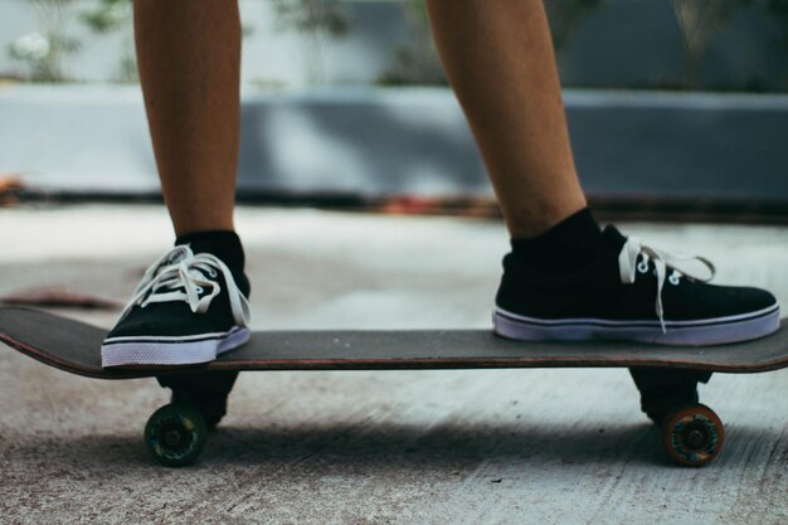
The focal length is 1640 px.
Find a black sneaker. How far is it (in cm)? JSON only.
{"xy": [630, 301], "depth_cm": 144.7}
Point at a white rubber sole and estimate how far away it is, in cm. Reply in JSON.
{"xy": [638, 327], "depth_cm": 145.2}
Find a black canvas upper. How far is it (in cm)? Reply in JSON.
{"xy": [614, 293], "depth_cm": 144.8}
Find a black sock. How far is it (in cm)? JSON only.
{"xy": [563, 246], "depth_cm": 146.5}
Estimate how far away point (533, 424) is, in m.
1.54
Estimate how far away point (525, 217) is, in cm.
148.1
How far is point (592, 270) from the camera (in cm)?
145.2
